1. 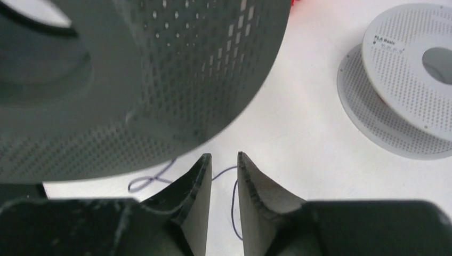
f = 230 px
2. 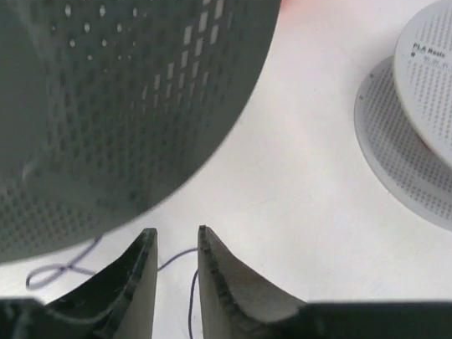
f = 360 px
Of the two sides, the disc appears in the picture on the right.
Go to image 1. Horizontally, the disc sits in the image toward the right.
